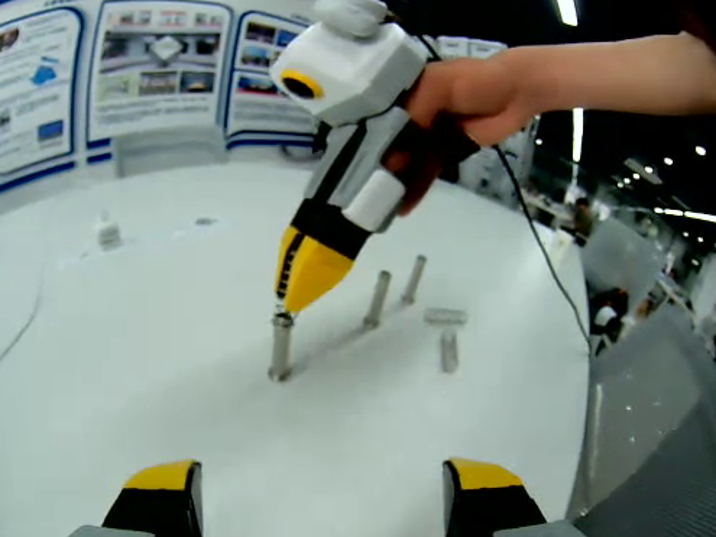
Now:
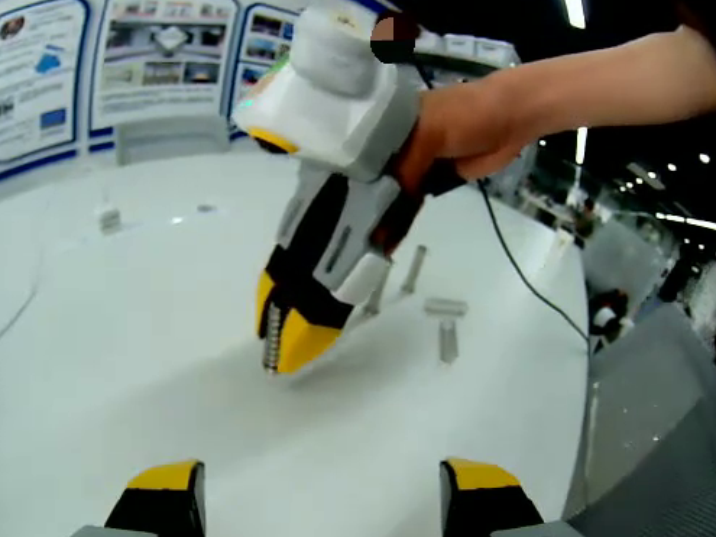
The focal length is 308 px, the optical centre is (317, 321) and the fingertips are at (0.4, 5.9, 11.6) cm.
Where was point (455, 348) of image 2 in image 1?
[456, 357]
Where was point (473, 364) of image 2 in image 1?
[475, 371]
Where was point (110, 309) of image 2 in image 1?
[113, 325]
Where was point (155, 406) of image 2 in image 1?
[158, 415]
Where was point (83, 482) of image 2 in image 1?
[85, 493]
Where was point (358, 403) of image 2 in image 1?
[360, 409]
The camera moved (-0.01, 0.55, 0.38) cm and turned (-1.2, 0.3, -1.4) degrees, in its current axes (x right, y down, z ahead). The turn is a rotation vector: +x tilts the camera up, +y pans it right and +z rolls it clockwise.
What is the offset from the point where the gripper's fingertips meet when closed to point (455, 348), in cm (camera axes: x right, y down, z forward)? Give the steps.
Same point in image 1: (456, 357)
Lens distortion: small
With the camera's turn undone = (456, 357) rotated by (1.2, -0.3, 1.4) degrees = (453, 354)
Parallax in y = 354 - 348 = 6 px, too small to triangulate
Depth by eye: about 27.9 cm
Right of the camera: about 13.5 cm
Down from the camera: about 2.6 cm
From the fingertips = (right, down, depth) - fingertips = (13.5, 2.6, 27.9) - (0.4, 5.9, 11.6) = (13.1, -3.3, 16.3) cm
Between the fingers? no
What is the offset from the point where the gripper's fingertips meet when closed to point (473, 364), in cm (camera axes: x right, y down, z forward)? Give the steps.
Same point in image 1: (475, 371)
Lens distortion: too large to triangulate
Depth by eye: about 26.9 cm
Right of the camera: about 15.1 cm
Down from the camera: about 4.1 cm
From the fingertips = (right, down, depth) - fingertips = (15.1, 4.1, 26.9) - (0.4, 5.9, 11.6) = (14.7, -1.8, 15.3) cm
Between the fingers? no
